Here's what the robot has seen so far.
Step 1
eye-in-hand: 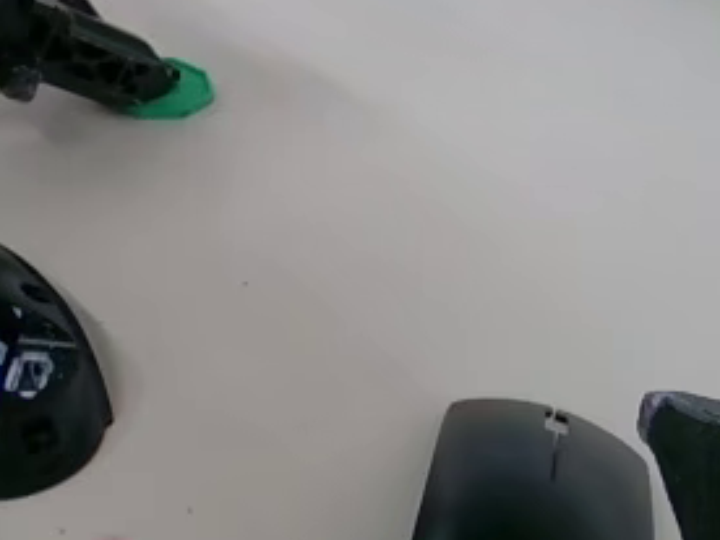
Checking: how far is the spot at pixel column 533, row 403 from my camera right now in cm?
Looks like 29.8 cm.

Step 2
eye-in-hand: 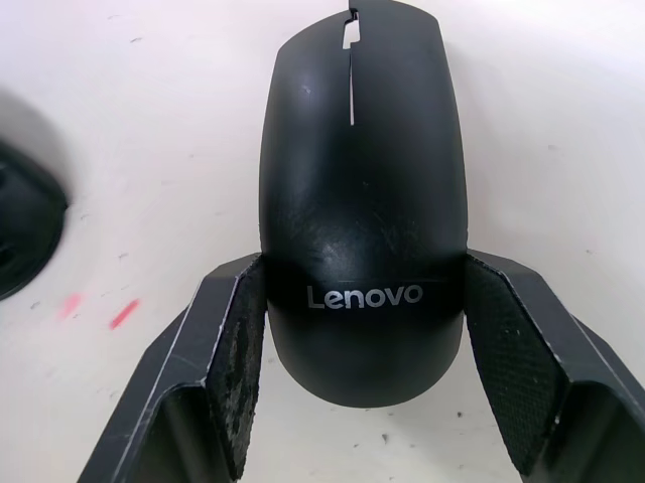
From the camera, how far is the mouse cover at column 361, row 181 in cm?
8.7 cm.

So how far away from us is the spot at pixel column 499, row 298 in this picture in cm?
I'd estimate 7.2 cm.

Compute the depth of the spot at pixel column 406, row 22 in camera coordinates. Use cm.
About 10.3 cm from the camera.

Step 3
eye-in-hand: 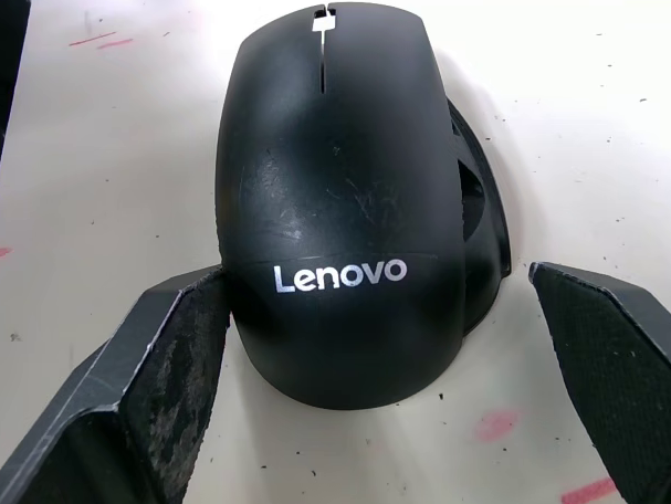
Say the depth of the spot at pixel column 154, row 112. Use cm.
Around 15.9 cm.

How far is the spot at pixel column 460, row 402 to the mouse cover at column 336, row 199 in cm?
They're about 5.1 cm apart.

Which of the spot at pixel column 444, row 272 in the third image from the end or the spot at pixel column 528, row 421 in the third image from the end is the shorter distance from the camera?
That's the spot at pixel column 528, row 421 in the third image from the end.

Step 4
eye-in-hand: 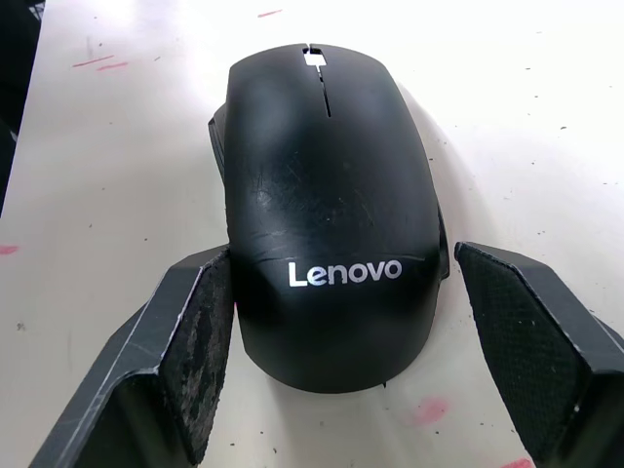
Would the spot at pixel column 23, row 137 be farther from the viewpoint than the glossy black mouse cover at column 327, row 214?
yep

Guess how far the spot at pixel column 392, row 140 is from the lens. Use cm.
The camera is 11.2 cm from the spot at pixel column 392, row 140.

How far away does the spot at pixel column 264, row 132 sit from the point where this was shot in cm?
That's 11.2 cm.

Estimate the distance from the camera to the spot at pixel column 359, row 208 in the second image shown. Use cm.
Estimated at 8.6 cm.

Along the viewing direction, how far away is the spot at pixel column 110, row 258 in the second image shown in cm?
13.8 cm, roughly.

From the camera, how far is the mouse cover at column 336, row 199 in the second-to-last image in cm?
Close to 9.1 cm.

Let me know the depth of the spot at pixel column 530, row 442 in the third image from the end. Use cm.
It's about 6.2 cm away.

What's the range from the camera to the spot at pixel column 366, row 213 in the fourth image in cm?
That's 9.6 cm.

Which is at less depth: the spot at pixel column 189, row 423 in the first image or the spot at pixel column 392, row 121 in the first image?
The spot at pixel column 189, row 423 in the first image sits closer.

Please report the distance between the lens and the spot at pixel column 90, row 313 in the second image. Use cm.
Close to 13.3 cm.

